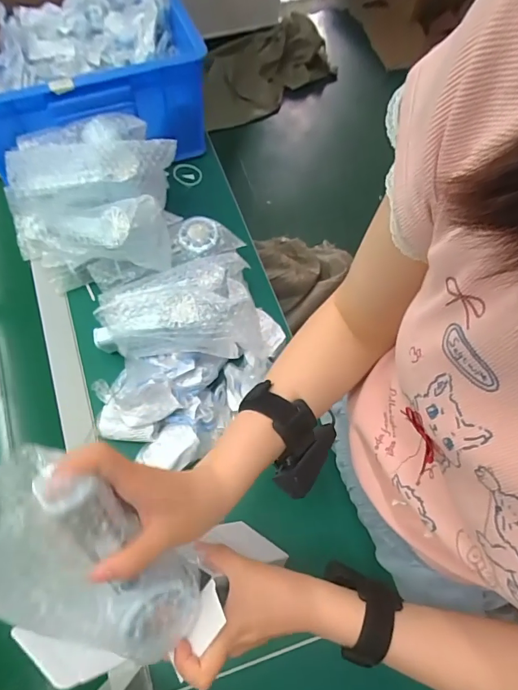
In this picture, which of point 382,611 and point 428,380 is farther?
point 382,611

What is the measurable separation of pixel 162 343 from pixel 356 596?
0.360 metres

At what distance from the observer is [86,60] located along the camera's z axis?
27.48 inches

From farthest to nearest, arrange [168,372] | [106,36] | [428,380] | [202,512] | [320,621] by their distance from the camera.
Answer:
[106,36] → [168,372] → [320,621] → [202,512] → [428,380]

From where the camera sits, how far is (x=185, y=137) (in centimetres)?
71.9

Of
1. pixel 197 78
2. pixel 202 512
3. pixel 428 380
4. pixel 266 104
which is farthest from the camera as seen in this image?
pixel 266 104

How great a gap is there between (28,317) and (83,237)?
1065mm

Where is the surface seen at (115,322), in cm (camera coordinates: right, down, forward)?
(-18.0, -2.5, 51.1)

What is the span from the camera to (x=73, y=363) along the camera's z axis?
634 millimetres

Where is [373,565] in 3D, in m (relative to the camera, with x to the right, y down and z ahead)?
(0.132, 0.258, 0.462)

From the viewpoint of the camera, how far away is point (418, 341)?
0.237m

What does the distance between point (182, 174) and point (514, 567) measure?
71.8 centimetres

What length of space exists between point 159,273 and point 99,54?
0.396 meters

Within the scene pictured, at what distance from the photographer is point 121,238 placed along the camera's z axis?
1.738 feet

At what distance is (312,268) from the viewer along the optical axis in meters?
1.420

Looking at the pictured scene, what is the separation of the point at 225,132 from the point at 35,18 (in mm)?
1321

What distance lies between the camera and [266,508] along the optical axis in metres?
0.495

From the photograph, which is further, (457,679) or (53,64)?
(53,64)

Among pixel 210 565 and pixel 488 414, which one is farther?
pixel 210 565

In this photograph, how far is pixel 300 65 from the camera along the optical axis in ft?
6.873

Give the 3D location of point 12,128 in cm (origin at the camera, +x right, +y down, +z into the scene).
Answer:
(-33.2, -28.4, 57.0)

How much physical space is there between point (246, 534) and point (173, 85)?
62.8 cm

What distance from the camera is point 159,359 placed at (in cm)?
54.5
